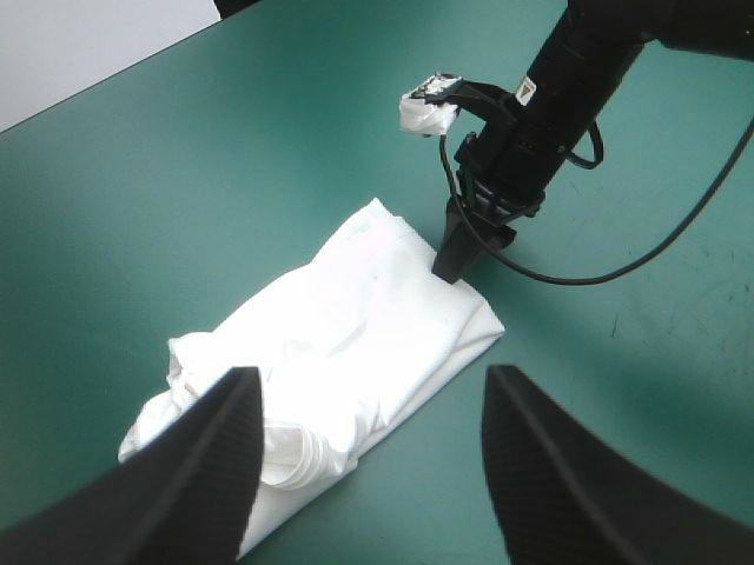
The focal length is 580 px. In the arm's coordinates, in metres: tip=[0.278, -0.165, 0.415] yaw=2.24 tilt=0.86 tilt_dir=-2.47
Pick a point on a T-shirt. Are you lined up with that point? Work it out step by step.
T-shirt: pixel (342, 330)
Going straight down, the gripper lands at: (381, 522)
Gap right in the image ≈ -0.029 m
Gap up in the image ≈ 0.141 m
Image right, in the arm's axes = (cos(yaw), sin(yaw)) = (cos(2.24), sin(2.24)) = (-0.620, 0.784)
Image up, in the arm's axes = (-sin(yaw), cos(yaw)) = (-0.784, -0.620)
Move = gap right × image right + gap up × image up = -0.029 × (-0.620, 0.784) + 0.141 × (-0.784, -0.620) = (-0.093, -0.110) m
Target = tip + move = (0.278, -0.165) + (-0.093, -0.110) = (0.185, -0.275) m
Distance to move = √((-0.093)² + (-0.110)²) = 0.144 m
Lined up (within 0.02 m)? 0.144 ≥ 0.02, so no
